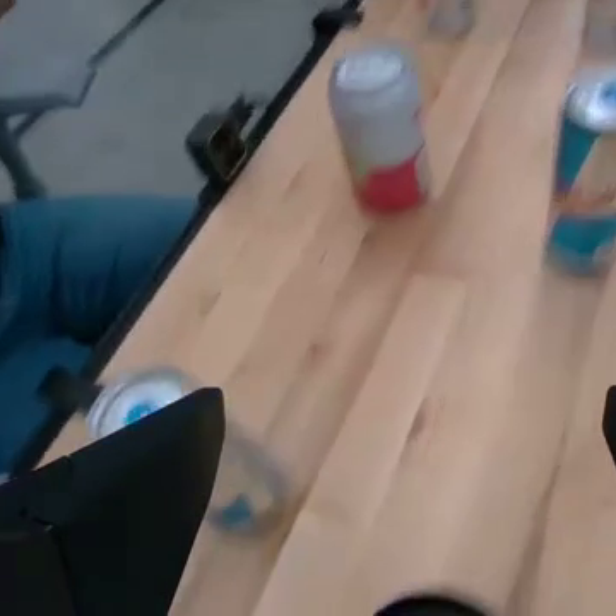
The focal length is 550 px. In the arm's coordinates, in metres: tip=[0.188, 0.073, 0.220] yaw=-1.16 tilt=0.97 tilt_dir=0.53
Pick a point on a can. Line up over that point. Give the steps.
Can: at (375, 94)
Where the gripper would land: (461, 588)
Error right in the image ≈ -0.028 m
Error up in the image ≈ 0.279 m
Image right, in the arm's axes = (cos(yaw), sin(yaw)) = (cos(-1.16), sin(-1.16)) = (0.399, -0.917)
Image up, in the arm's axes = (-sin(yaw), cos(yaw)) = (0.917, 0.399)
Move = error right × image right + error up × image up = -0.028 × (0.399, -0.917) + 0.279 × (0.917, 0.399) = (0.245, 0.137) m
New position = tip + move = (0.188, 0.073) + (0.245, 0.137) = (0.433, 0.210) m
Distance to move = √(0.245² + 0.137²) = 0.281 m
Already lined up (within 0.02 m)? 0.281 ≥ 0.02, so no
